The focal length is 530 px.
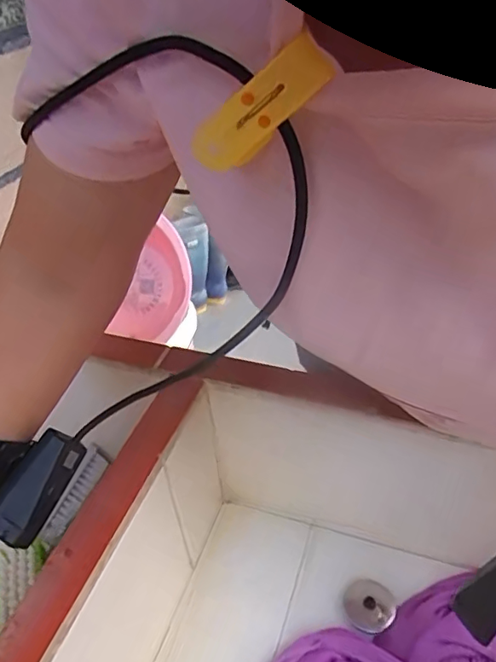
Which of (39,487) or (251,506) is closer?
(39,487)

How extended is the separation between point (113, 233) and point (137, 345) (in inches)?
7.91

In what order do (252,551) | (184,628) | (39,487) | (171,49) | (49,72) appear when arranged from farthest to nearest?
(252,551), (184,628), (39,487), (49,72), (171,49)

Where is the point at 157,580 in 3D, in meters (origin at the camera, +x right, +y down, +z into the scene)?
(-0.087, 0.238, 0.506)

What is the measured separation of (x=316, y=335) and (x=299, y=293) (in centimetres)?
2.4

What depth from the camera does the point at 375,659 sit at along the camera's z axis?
42.6cm

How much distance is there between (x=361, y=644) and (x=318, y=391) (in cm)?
21.0

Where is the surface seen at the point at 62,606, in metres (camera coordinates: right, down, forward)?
(-0.115, 0.171, 0.329)

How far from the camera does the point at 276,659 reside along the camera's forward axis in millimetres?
454

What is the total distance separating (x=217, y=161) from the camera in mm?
195

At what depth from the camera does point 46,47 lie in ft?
0.793

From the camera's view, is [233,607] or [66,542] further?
[233,607]

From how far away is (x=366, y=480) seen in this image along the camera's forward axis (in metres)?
0.565

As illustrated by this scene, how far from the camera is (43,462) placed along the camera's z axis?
330 millimetres

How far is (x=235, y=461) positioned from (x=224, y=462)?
0.013 m

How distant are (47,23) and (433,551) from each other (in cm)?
50.5

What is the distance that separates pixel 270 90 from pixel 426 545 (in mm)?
457

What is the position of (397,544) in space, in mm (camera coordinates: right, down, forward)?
(146, 208, 518)

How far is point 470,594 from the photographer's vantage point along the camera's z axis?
13.10 inches

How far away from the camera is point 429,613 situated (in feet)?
1.505

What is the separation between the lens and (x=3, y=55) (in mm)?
1100

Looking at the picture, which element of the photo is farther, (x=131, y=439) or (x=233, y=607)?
(x=233, y=607)

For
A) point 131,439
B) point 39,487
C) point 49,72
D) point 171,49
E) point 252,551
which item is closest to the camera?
point 171,49
